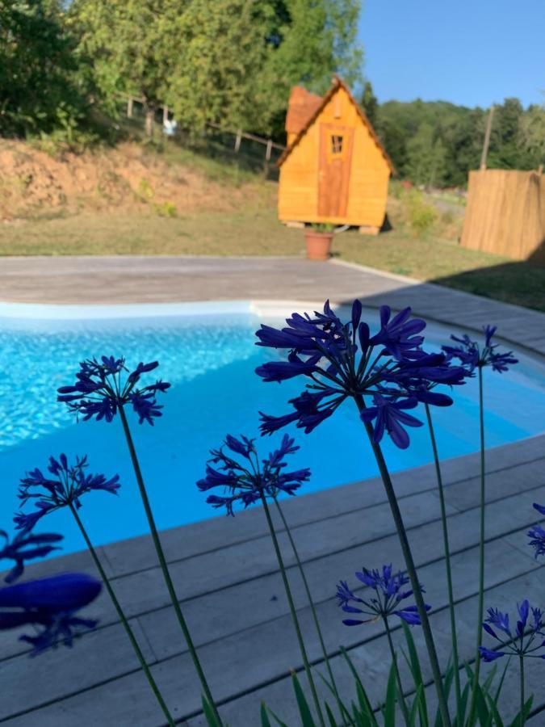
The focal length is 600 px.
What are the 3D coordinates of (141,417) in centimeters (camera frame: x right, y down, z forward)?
(-24, 10, 113)

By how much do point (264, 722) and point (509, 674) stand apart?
1285mm

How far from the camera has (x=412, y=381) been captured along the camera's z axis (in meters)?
0.70

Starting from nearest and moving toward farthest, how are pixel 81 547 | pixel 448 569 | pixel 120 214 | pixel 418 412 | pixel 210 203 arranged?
pixel 448 569 → pixel 81 547 → pixel 418 412 → pixel 120 214 → pixel 210 203

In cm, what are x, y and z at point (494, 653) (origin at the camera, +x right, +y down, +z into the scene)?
(42, 55, 115)

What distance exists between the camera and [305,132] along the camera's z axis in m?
18.4

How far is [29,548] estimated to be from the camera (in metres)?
2.63

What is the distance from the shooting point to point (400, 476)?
3561mm

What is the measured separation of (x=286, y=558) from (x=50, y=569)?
1022mm

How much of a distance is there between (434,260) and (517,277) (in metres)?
2.10

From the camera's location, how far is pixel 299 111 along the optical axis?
853 inches

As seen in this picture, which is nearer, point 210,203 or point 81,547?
point 81,547

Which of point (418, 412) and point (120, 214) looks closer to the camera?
point (418, 412)

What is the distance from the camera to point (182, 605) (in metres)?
2.40

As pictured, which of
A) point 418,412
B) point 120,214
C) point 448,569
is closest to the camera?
point 448,569

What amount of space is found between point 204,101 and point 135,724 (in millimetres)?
21425

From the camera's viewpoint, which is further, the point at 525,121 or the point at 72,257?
the point at 525,121

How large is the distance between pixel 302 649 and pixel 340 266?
455 inches

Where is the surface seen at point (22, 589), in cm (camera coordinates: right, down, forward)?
(-100, 90, 241)

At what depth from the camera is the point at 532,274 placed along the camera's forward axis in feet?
40.5

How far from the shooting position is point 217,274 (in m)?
10.9

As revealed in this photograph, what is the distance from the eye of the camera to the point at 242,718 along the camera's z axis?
6.17ft

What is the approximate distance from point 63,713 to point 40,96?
62.6ft
